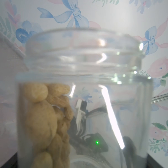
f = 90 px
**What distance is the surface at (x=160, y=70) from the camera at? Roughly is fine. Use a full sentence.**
Looking through the camera, the surface at (x=160, y=70) is about 61 cm away.

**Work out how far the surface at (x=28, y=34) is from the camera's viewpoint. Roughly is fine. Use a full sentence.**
From the lens, the surface at (x=28, y=34) is about 42 cm away.

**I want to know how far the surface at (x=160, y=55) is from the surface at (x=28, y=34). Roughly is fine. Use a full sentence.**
The direct distance between the surface at (x=160, y=55) and the surface at (x=28, y=34) works out to 69 cm.

